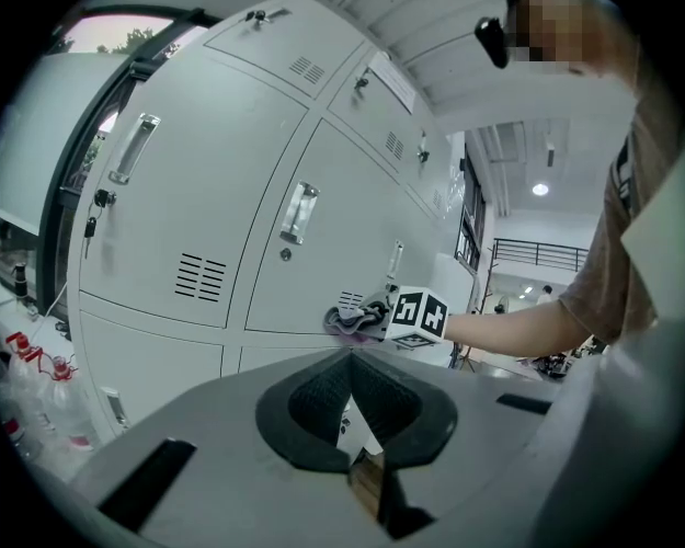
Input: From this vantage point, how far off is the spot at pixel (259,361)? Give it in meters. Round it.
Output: 0.27 meters
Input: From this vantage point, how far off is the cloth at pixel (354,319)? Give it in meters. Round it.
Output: 0.31 meters
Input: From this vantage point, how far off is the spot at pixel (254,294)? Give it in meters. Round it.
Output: 0.25 meters
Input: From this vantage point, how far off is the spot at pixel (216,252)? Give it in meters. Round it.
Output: 0.21 meters
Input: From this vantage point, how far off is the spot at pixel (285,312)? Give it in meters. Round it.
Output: 0.29 meters
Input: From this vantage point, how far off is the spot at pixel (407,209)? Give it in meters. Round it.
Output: 0.45 meters
